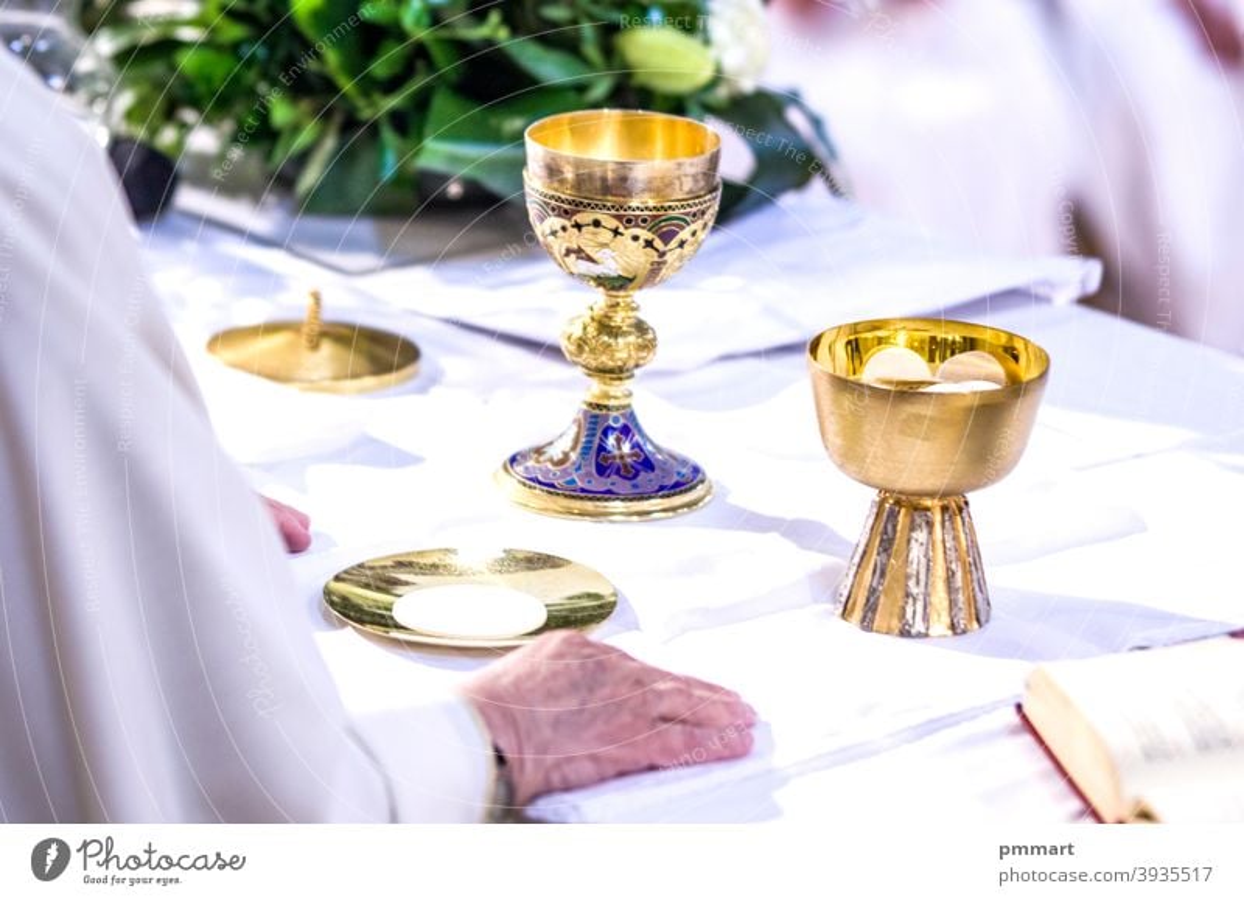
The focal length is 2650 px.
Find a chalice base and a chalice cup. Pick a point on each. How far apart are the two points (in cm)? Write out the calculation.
Chalice base: pixel (605, 471), depth: about 135.1 cm
Chalice cup: pixel (615, 251), depth: about 131.3 cm
Gap in the image plane: about 11.0 cm
Depth gap = 135.1 - 131.3 = 3.8 cm
Total distance = sqrt(gap in the image plane^2 + depth gap^2) = sqrt(11.0^2 + 3.8^2) = 11.6 cm
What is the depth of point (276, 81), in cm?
179.9
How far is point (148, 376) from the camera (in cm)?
107.9
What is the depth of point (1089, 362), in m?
1.578
